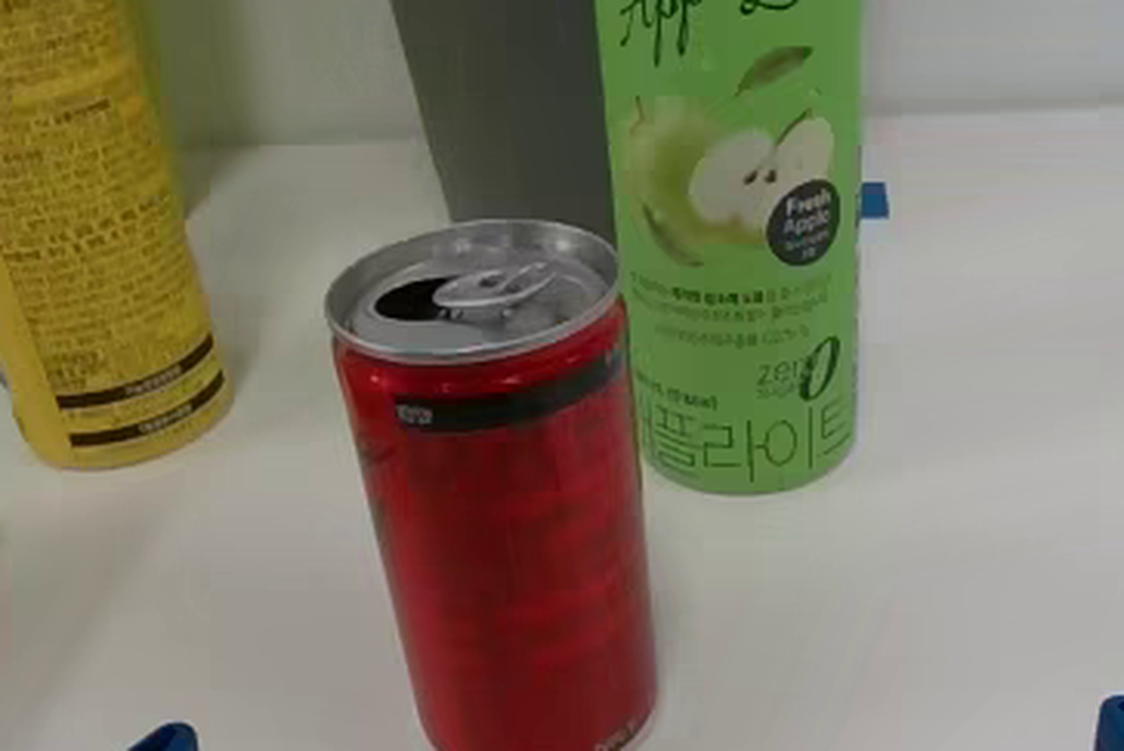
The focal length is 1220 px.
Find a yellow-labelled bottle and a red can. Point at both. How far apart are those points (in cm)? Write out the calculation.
Yellow-labelled bottle: pixel (38, 140), depth ~ 31.2 cm
Red can: pixel (492, 415), depth ~ 19.7 cm
Difference in the image plane ~ 15.0 cm
Depth difference = 31.2 - 19.7 = 11.5 cm
Total distance = sqrt(difference in the image plane**2 + depth difference**2) = sqrt(15.0**2 + 11.5**2) = 18.9 cm
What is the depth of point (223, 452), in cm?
36.8
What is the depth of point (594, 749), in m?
0.245
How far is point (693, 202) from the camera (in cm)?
28.5
